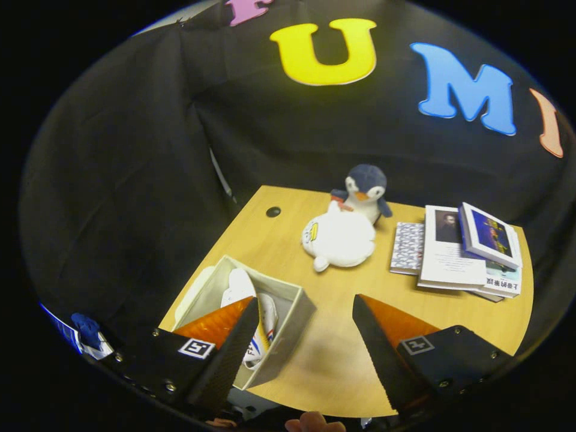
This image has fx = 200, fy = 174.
Along the camera's viewing axis, the bench at column 335, row 354 is 315 millimeters out.
The camera's distance to the open storage box at column 287, row 324 comes out to 265 millimeters.
The spot at column 438, row 322 appears at a camera distance of 288 millimeters.
The z-distance from the camera to the spot at column 413, row 344 is 58 millimeters.
The spot at column 467, row 204 has a depth from the camera of 361 millimeters.
The range from the camera to the spot at column 173, row 120 is 711 millimeters.
